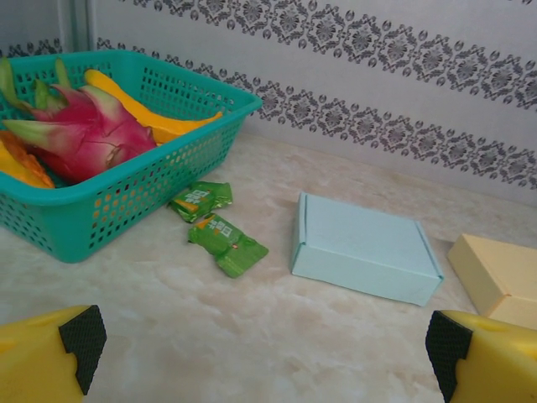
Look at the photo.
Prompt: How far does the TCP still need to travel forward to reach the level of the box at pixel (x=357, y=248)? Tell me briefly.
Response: 22.0 centimetres from the fingertips.

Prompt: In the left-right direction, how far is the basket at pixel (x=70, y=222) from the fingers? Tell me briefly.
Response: Roughly 14.8 centimetres to the left for the basket.

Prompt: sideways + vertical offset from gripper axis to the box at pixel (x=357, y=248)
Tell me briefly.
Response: Shift 9.5 centimetres to the right and 11.9 centimetres down.

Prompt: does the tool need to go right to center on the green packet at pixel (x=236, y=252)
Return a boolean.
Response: False

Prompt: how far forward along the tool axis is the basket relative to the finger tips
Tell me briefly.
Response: 14.7 centimetres forward.

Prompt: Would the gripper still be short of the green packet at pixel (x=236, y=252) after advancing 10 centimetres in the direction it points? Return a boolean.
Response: True

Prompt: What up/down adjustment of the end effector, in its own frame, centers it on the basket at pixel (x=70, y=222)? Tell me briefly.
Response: Move 4.9 centimetres down.

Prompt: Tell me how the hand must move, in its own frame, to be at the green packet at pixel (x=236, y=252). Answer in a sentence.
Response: Go 3.0 centimetres to the left, 12.3 centimetres down and 21.7 centimetres forward.

